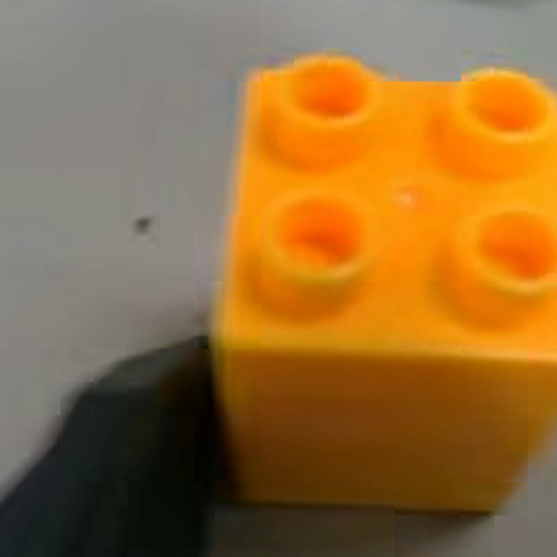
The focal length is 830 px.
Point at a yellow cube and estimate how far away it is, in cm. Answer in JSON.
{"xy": [409, 326], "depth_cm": 7.1}
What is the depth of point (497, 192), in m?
0.08
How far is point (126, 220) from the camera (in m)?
0.12
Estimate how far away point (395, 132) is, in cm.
8.3
